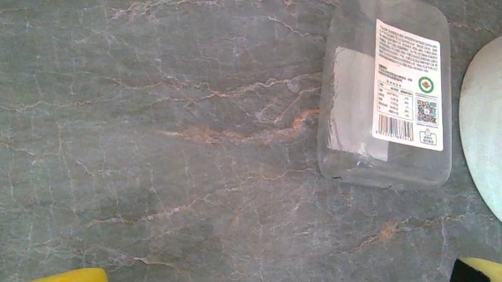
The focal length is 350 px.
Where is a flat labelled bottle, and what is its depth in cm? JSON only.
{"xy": [384, 86], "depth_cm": 23.0}
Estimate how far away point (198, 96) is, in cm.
23.4
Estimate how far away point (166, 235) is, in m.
0.21
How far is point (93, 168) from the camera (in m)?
0.20
